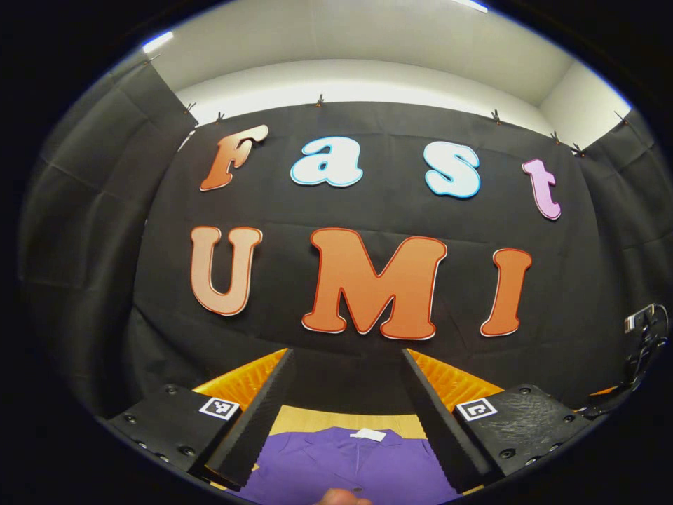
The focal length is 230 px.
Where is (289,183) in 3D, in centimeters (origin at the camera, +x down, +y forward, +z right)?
(-27.4, 74.3, -16.8)

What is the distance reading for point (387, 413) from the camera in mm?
593

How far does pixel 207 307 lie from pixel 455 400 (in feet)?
2.726

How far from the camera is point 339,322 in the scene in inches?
24.22

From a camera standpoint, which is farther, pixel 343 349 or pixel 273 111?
pixel 273 111

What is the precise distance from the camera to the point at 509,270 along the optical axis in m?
0.557

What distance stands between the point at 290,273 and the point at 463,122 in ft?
3.215

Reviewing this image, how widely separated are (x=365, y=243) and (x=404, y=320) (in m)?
0.276

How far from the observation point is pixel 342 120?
2.589ft

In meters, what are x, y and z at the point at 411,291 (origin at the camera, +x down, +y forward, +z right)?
(0.125, 0.598, 0.209)

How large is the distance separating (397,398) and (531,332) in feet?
1.801

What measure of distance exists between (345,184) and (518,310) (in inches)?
29.80

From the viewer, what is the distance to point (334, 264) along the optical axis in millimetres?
638

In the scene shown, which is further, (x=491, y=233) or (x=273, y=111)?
(x=273, y=111)

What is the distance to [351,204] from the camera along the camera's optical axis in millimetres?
681

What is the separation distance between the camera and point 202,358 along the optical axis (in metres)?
0.676

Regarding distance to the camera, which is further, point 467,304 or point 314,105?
point 314,105

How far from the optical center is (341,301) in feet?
2.054

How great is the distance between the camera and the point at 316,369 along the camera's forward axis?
2.036 feet

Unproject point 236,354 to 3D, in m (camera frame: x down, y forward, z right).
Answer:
(0.405, 0.664, -0.360)

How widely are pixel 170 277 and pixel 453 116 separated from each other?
1.433m
